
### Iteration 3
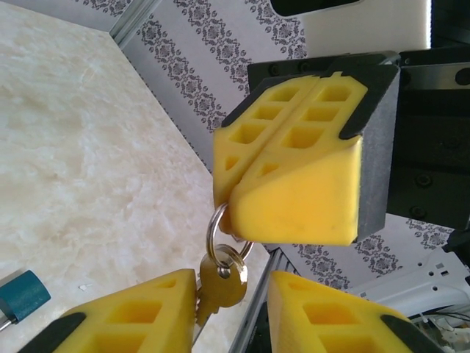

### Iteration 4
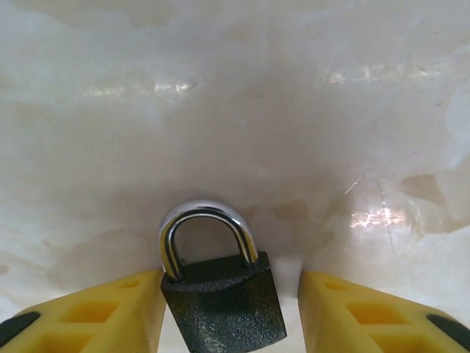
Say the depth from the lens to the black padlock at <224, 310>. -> Estimated at 3 in.
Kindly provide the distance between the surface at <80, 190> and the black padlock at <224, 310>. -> 2 in or so.
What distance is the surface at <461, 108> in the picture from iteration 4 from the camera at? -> Somewhere near 3 in.
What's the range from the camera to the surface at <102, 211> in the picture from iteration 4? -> The surface at <102, 211> in the picture from iteration 4 sits about 3 in away.
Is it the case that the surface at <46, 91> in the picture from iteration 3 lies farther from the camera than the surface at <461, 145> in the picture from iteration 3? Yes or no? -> yes
